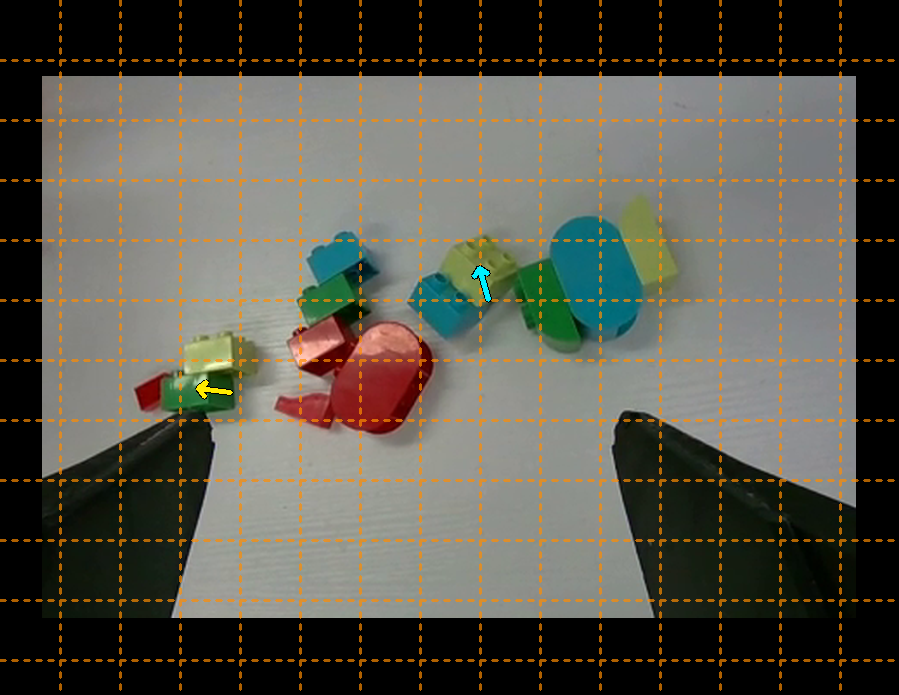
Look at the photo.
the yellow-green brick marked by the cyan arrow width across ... 3.7 cm
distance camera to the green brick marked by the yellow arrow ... 39.5 cm
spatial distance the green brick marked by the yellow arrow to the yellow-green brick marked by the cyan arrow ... 17.5 cm
